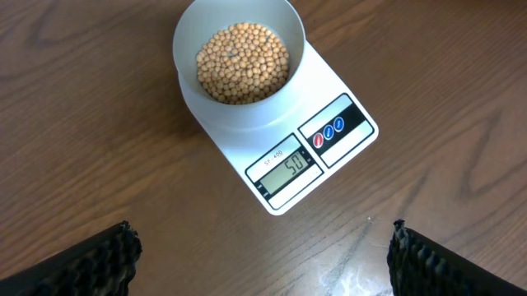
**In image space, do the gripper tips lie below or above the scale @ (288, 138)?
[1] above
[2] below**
2

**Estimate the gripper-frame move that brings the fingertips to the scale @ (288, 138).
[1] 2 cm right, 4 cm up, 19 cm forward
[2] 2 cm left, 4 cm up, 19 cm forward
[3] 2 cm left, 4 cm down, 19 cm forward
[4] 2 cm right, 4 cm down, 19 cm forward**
4

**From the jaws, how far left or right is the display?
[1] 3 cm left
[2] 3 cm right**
2

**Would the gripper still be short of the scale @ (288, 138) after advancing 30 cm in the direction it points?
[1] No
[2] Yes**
1

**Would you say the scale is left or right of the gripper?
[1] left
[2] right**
2

